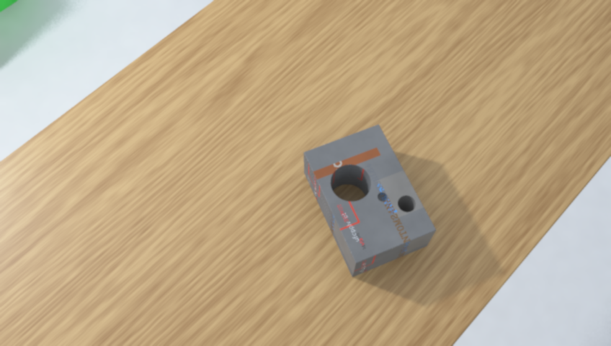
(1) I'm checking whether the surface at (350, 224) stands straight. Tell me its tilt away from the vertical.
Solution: around 90°
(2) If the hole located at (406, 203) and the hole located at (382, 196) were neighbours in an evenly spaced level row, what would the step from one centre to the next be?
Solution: around 2.7 centimeters
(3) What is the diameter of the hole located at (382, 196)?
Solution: around 1.1 centimeters
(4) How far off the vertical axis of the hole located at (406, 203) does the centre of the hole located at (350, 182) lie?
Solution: around 6.5 centimeters
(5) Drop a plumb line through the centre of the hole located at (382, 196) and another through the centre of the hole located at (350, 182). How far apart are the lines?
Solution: around 3.8 centimeters
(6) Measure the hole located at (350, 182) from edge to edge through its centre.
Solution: around 4.5 centimeters
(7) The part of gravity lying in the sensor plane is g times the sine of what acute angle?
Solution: around 25°
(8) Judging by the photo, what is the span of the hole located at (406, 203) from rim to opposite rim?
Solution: around 2.0 centimeters
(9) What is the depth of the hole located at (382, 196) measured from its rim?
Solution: around 0.6 centimeters
